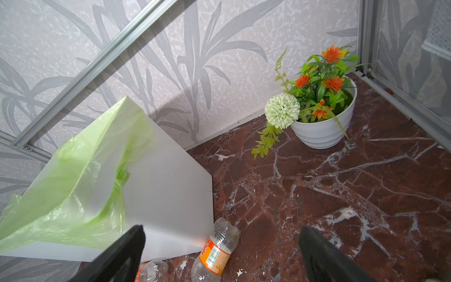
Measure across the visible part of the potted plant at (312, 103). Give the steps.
Actual size ≈ 13.9 cm
Opposite edges: (274, 96), (352, 111)
Apparent size = √((352 - 274)² + (111 - 96)²) = 79 px
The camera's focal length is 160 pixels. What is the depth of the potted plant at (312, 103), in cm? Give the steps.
Distance = focal length × actual size / apparent size = 160 × 13.9 / 79 = 28.2 cm
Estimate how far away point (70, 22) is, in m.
0.388
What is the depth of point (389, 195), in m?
0.273
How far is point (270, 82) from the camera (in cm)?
51.4
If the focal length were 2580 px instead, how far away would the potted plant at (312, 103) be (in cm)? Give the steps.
Distance = focal length × actual size / apparent size = 2580 × 13.9 / 79 = 453.9 cm
